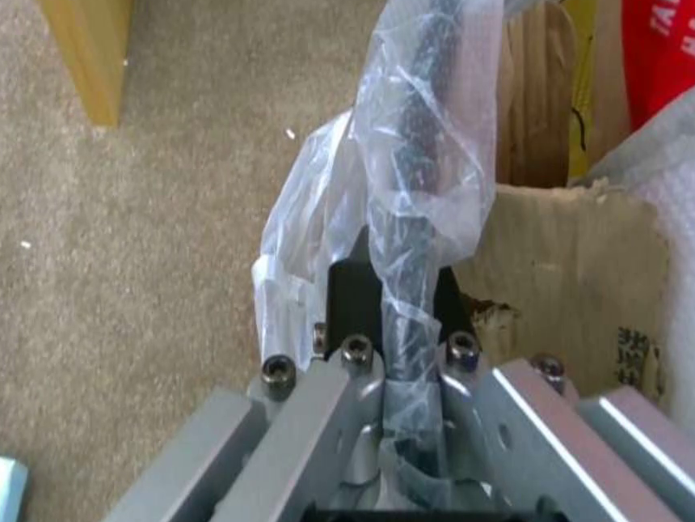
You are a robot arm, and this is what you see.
### From the camera, how far is the surface at column 265, row 161? [cm]
Roughly 42.7 centimeters

### Is the surface at column 214, row 14 in front of the surface at column 51, row 263, as seen from the camera?
No

### quick check: the surface at column 7, row 28 or the surface at column 242, row 344 closer to cam?
The surface at column 242, row 344

### distance camera the surface at column 139, row 225
[cm]
Roughly 38.1 centimeters

### Tell me the distance between the surface at column 139, row 225 and the surface at column 242, row 344. [cm]
Roughly 13.5 centimeters

### Estimate the distance from the camera to the surface at column 163, row 239. [cm]
Roughly 38.2 centimeters

### how far the surface at column 163, row 239 from the surface at column 265, row 161
[cm]
Roughly 12.0 centimeters

